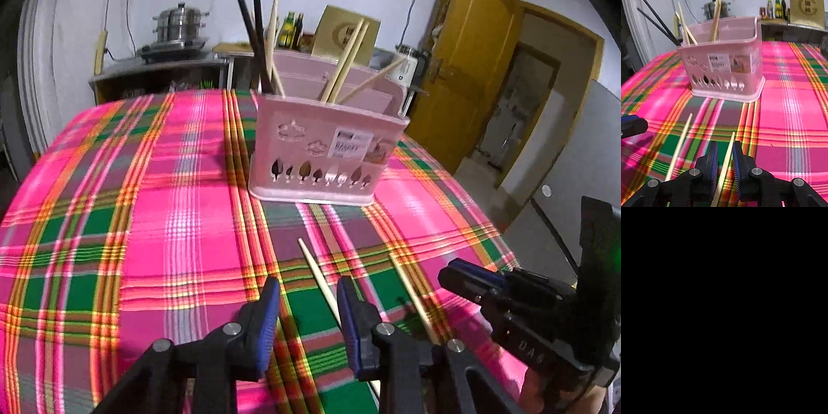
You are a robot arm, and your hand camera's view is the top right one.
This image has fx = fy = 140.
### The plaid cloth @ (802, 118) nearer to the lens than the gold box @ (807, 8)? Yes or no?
Yes.

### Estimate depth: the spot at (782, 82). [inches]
It's 10.6 inches away.

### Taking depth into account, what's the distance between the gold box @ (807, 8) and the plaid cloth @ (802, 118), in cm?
They're about 105.0 centimetres apart.

